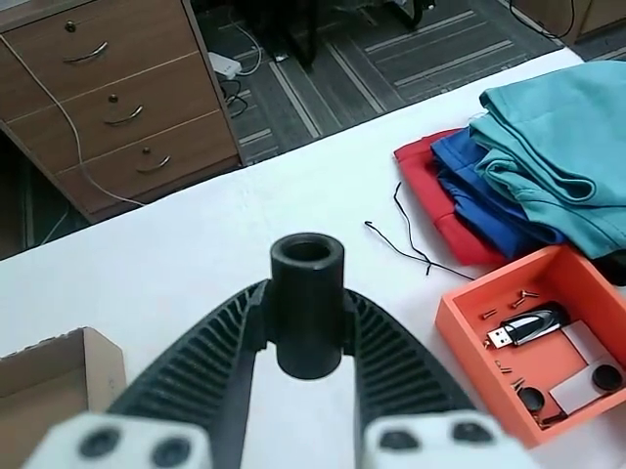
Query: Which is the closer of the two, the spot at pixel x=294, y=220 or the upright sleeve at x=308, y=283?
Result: upright sleeve at x=308, y=283
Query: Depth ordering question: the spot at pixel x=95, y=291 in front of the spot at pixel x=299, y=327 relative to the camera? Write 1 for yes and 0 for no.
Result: 0
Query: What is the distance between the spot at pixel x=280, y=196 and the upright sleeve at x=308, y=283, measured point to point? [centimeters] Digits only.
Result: 30.8
